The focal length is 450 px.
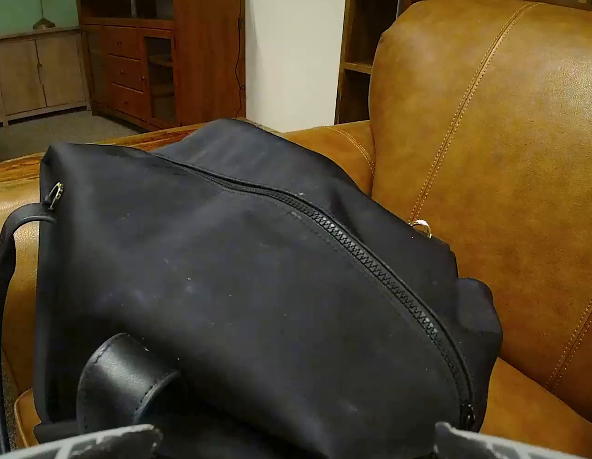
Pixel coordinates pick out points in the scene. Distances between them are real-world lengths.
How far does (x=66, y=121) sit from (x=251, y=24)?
1.763 metres

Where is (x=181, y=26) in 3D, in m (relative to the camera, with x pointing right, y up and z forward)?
(-0.604, 1.099, 2.465)

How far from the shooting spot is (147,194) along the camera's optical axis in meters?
0.301

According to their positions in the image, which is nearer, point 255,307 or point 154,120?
point 255,307

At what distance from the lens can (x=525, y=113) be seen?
60.9cm

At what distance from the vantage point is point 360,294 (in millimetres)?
234

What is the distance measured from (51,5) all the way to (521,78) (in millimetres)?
4341

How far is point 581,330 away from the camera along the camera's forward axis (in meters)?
0.518

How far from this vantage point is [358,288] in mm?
236

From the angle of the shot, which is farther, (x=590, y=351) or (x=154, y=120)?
(x=154, y=120)

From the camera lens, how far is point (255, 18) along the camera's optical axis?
263.9cm

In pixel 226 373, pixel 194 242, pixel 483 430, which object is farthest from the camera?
pixel 483 430

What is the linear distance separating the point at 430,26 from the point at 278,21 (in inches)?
75.59

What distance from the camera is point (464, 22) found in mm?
732

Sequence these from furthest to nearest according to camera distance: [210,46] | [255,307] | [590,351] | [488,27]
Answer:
[210,46] → [488,27] → [590,351] → [255,307]

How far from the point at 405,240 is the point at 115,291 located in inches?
6.98

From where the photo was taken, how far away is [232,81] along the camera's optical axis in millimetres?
2790

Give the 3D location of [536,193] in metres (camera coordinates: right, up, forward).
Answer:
(0.312, 0.053, 0.576)

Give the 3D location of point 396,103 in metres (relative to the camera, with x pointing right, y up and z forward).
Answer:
(0.169, 0.215, 0.779)

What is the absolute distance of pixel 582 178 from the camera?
0.542 m

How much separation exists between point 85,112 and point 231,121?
12.401ft

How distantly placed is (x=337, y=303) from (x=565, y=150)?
486 mm

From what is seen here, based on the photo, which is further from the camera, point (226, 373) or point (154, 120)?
point (154, 120)
